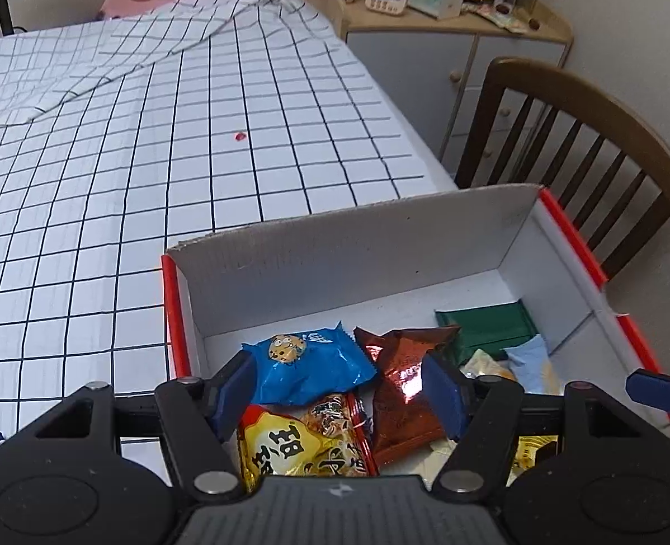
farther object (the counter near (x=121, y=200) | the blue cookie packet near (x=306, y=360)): counter
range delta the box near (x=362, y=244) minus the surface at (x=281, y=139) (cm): -18
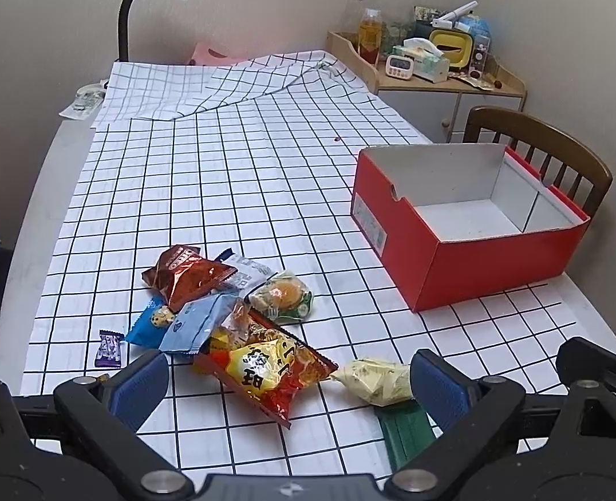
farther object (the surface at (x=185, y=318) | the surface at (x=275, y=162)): surface at (x=275, y=162)
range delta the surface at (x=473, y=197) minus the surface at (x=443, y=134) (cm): -54
